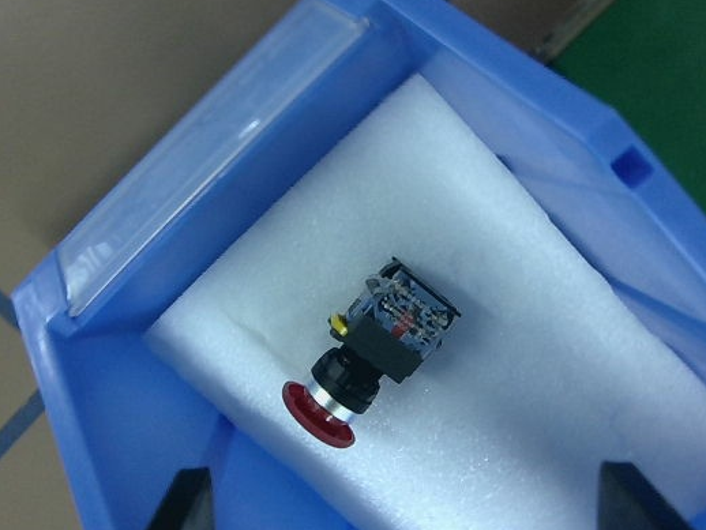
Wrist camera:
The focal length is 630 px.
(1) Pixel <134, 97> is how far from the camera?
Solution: 293 millimeters
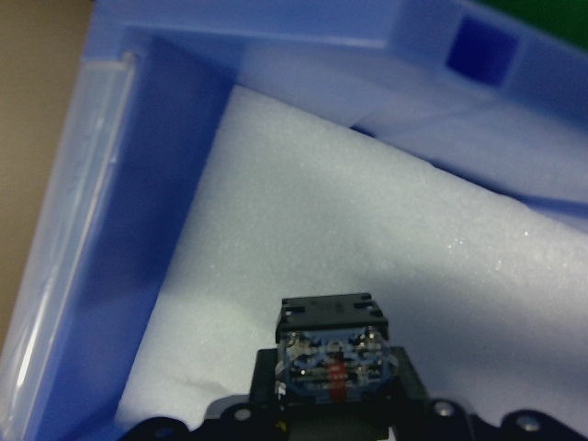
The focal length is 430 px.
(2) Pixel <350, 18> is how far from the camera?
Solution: 75 millimeters
